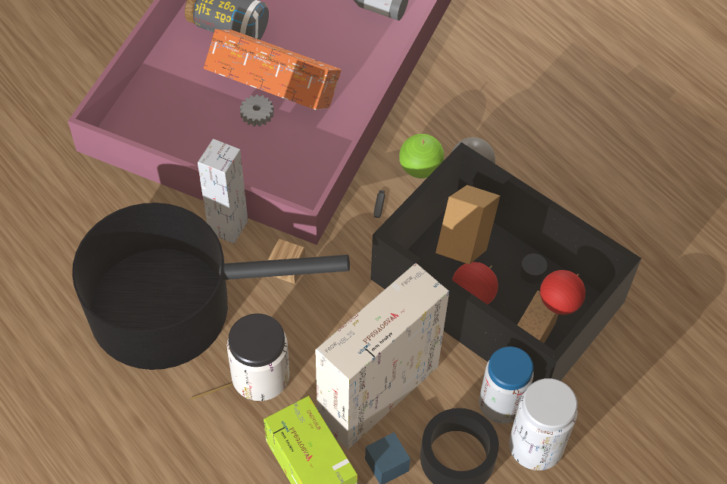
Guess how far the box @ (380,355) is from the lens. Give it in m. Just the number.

1.55

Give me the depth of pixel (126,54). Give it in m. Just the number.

1.97

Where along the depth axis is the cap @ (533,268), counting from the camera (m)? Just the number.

1.82

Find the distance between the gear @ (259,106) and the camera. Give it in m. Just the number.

1.98

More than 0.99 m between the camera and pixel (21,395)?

Yes

